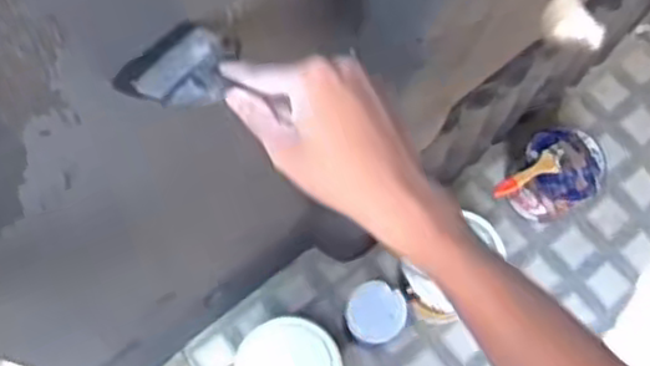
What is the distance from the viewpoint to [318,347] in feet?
4.74

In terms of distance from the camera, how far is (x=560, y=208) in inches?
63.91

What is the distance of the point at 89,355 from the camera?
114.5 cm

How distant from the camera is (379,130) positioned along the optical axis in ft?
1.55

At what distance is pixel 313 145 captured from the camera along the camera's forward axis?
1.560 feet

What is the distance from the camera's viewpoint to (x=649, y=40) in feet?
6.44

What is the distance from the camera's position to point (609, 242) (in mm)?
1783

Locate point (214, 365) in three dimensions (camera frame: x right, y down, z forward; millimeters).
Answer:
(-220, 365, 1638)

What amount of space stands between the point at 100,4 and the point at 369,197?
20.2cm

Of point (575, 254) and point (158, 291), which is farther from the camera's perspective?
point (575, 254)

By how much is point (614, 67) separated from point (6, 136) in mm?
1555

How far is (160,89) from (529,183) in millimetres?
1148

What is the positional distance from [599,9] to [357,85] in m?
1.07

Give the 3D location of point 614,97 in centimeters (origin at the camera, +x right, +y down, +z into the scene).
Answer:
(62.4, -18.4, 181.6)

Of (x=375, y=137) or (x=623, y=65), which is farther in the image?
(x=623, y=65)

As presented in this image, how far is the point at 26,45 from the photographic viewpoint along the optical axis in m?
0.48

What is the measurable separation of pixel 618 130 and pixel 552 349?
4.835 feet

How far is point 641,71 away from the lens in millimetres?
1855

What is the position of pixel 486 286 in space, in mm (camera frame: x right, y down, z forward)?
(91, 59, 471)

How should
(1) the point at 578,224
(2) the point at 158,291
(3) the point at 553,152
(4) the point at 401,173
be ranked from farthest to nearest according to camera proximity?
(1) the point at 578,224 > (3) the point at 553,152 > (2) the point at 158,291 > (4) the point at 401,173

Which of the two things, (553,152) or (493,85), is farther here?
(553,152)

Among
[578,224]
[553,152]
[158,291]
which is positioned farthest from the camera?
[578,224]

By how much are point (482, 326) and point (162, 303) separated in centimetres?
84.1
